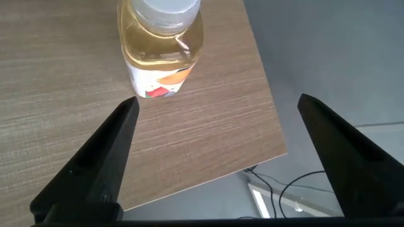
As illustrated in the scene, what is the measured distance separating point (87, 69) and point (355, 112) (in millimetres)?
1616

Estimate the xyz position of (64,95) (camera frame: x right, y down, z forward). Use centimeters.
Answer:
(-16.3, -1.8, 24.2)

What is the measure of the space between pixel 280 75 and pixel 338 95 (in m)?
0.451

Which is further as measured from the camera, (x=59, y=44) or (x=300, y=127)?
(x=300, y=127)

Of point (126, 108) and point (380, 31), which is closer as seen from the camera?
point (126, 108)

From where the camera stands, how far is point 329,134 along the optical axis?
91mm

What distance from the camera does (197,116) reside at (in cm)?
28.2

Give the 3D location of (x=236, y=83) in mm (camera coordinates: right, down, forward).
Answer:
(52, -41, 306)

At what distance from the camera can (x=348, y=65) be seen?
1424 millimetres

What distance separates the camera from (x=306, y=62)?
1.343 metres

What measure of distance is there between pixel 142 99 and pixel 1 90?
0.153 meters

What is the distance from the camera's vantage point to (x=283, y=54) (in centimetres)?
130.7

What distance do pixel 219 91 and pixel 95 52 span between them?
0.171m

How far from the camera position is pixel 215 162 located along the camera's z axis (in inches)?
10.95

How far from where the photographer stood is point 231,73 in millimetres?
307

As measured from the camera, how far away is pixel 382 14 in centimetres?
161.6

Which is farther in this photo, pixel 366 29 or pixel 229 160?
pixel 366 29
